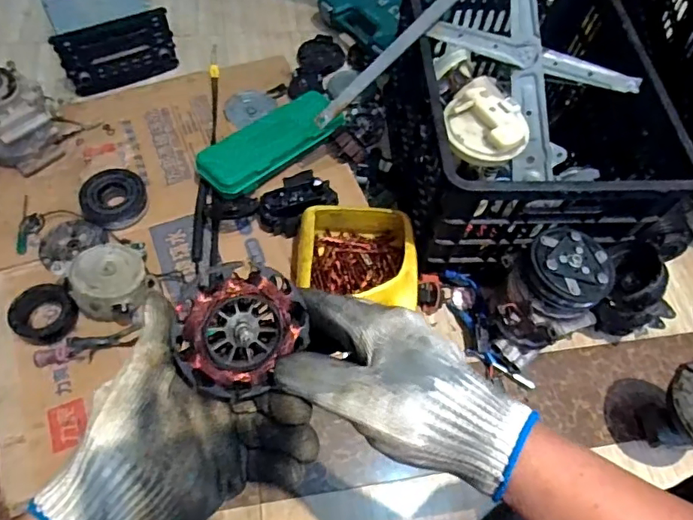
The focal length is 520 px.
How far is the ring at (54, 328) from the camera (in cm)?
78.6
